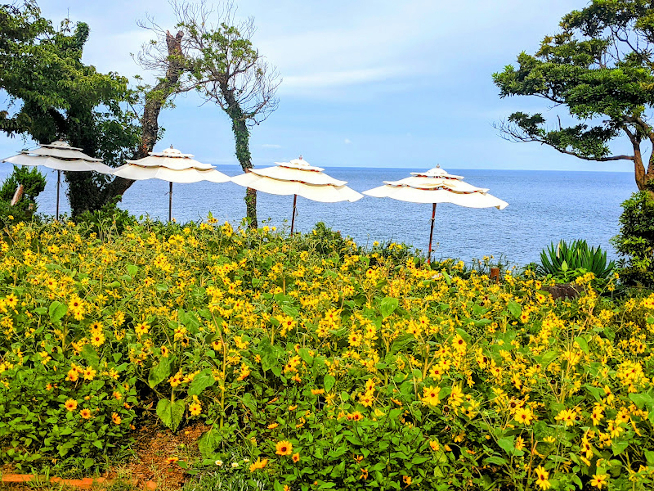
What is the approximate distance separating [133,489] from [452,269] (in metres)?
4.81

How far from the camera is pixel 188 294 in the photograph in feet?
14.5

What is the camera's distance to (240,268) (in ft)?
18.4

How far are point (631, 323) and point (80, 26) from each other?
57.9 ft

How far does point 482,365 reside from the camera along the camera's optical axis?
304 cm

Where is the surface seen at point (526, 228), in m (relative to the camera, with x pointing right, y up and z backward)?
(15.29, 1.31, -43.47)

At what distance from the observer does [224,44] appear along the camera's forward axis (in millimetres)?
17969

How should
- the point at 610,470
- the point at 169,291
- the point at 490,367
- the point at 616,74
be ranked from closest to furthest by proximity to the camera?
the point at 610,470 → the point at 490,367 → the point at 169,291 → the point at 616,74

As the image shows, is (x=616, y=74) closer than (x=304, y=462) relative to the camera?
No

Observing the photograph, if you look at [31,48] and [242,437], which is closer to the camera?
[242,437]

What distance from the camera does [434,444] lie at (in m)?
2.64

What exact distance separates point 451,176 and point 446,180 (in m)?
0.12

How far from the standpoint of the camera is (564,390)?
2951 millimetres

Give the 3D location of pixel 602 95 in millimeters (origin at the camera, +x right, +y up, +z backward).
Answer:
(6267, 3406, -12898)

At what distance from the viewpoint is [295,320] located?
356cm

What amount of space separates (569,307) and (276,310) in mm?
2916

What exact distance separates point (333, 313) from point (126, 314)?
1688 millimetres

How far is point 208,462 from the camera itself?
3.05 meters

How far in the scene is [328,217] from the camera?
46.5 metres

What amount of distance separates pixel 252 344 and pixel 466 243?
3058 cm

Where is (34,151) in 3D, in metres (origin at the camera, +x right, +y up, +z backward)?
(-7.18, 2.31, -13.90)

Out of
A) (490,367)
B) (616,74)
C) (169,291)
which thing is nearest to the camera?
(490,367)

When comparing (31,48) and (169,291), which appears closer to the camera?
(169,291)
